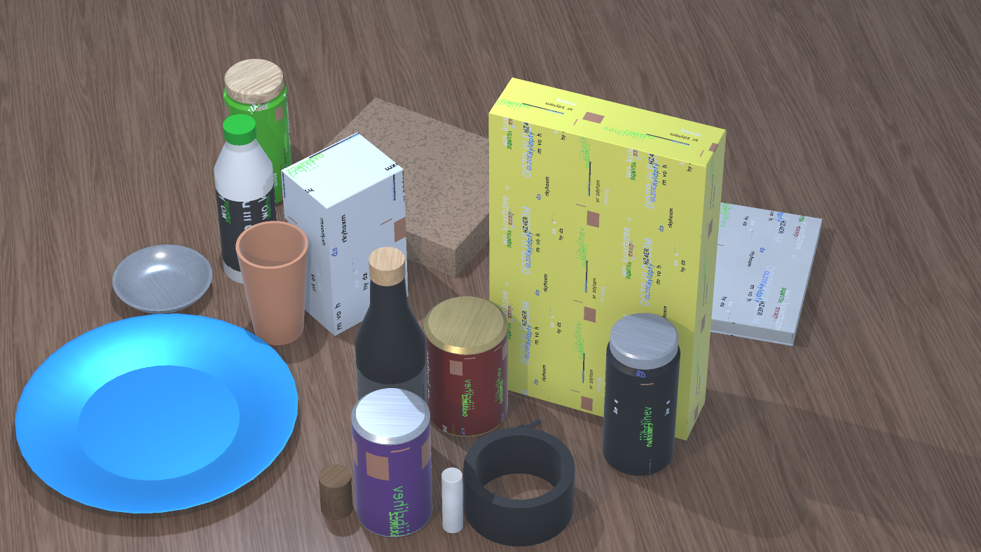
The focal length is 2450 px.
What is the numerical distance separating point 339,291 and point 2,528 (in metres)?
0.377

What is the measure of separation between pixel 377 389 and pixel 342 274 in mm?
195

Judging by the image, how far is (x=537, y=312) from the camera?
2.156 m

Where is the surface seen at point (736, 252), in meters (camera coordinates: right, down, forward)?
(0.236, -0.023, 2.351)

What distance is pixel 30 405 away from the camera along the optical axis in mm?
2198

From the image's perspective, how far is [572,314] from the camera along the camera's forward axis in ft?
7.023

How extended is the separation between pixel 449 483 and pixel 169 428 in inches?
11.32

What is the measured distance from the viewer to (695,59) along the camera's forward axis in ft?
8.557

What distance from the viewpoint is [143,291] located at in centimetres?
233.1

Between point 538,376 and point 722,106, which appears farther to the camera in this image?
point 722,106

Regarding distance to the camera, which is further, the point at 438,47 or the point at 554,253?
the point at 438,47

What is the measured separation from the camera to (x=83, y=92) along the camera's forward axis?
2.568 meters

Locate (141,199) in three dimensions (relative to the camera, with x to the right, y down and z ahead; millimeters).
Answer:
(-347, -76, 2438)

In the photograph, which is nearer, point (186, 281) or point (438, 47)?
point (186, 281)

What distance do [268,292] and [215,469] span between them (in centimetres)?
17.7

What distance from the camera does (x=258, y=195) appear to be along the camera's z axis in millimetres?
2276

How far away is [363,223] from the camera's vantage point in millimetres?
2229
